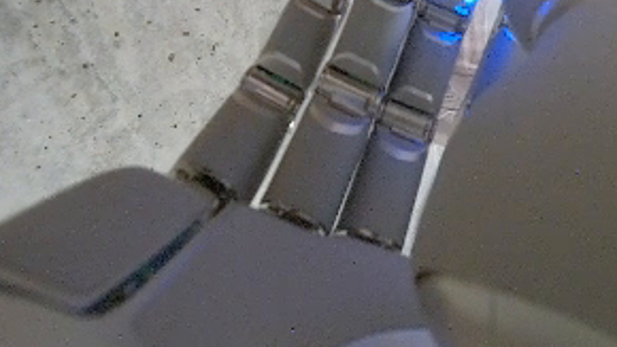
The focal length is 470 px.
The direct distance between the surface at <103, 137> and the surface at <96, 28> works out to 10 centimetres.
The direct distance between the surface at <271, 9> and the surface at <218, 32> works out to 9 centimetres.
The direct distance between the surface at <137, 86> and the surface at <407, 109> works out to 47 centimetres.
From the lens, the surface at <137, 86> is about 53 centimetres away.
